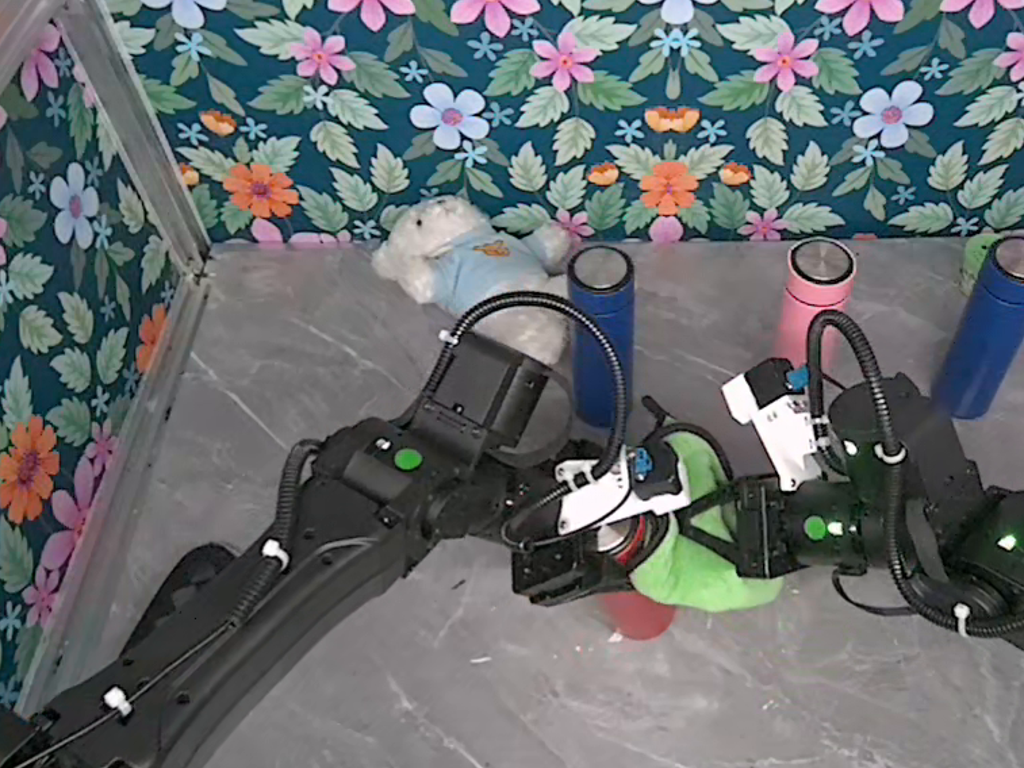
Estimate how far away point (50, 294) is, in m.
0.998
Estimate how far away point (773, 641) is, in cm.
91.4
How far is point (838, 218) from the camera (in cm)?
124.0
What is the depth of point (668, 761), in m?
0.849
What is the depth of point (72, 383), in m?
1.028
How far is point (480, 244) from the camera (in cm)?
111.3
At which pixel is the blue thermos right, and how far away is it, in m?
(993, 325), 0.965 m
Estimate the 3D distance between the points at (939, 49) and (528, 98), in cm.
44.8
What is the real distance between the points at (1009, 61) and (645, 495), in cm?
70.3
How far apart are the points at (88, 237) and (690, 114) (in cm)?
66.8
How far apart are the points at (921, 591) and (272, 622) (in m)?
0.357
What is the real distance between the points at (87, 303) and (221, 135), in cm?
23.9
